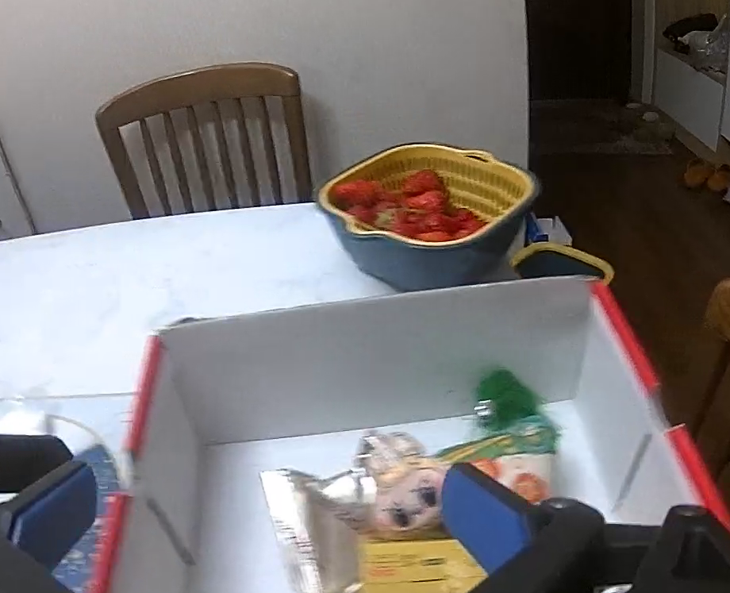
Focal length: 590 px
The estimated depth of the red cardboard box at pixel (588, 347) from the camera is 0.37 metres.
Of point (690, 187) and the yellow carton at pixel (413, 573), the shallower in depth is the yellow carton at pixel (413, 573).
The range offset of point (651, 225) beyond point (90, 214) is 0.58 metres.
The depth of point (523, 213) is 0.49 metres.
